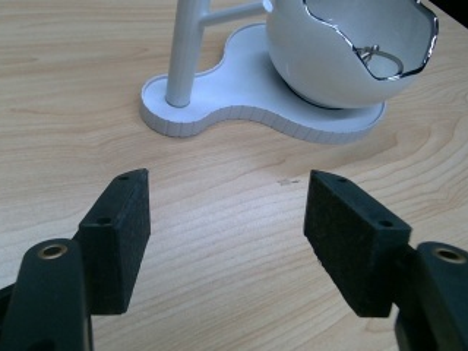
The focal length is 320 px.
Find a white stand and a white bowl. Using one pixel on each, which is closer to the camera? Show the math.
White stand: pixel (242, 91), depth ≈ 27.5 cm
White bowl: pixel (351, 47), depth ≈ 21.3 cm
Comparison: 21.3 < 27.5
Answer: white bowl
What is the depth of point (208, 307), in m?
0.182
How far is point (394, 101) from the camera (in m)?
0.341
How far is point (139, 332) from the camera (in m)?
0.167
